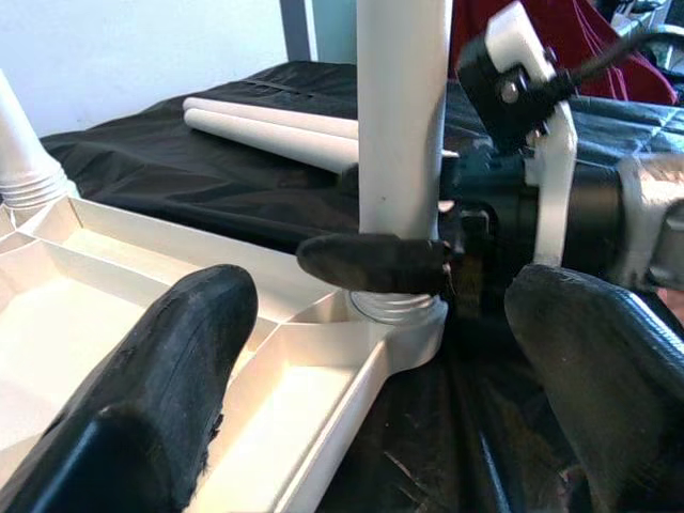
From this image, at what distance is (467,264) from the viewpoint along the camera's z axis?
0.620ft

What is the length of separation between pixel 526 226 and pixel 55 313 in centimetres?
28.6

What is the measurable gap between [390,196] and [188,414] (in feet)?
0.49

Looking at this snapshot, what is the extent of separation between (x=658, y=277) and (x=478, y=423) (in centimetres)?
9.8

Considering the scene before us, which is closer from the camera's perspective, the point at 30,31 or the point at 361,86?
the point at 361,86

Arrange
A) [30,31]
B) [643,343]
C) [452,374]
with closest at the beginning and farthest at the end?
[643,343] → [452,374] → [30,31]

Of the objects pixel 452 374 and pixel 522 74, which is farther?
pixel 452 374

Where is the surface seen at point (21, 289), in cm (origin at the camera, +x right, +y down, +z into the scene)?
(-22.0, 2.2, 29.0)

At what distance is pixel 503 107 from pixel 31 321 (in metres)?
0.30

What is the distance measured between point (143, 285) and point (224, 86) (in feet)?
1.75

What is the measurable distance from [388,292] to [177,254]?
0.581ft

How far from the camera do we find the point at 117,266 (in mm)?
276

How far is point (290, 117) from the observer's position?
1.492ft

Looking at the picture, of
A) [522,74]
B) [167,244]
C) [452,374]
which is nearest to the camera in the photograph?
[522,74]

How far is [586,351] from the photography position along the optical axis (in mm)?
74

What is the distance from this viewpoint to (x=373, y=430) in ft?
0.65

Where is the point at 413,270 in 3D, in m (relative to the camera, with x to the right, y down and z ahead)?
(0.029, 0.006, 0.191)

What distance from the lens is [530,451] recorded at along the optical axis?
181 mm

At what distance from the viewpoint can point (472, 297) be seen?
0.644ft

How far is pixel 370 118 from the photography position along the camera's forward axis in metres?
0.19

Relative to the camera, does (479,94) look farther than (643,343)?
Yes

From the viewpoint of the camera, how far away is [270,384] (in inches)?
8.26

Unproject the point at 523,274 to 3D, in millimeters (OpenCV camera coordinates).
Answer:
(40, 4, 98)
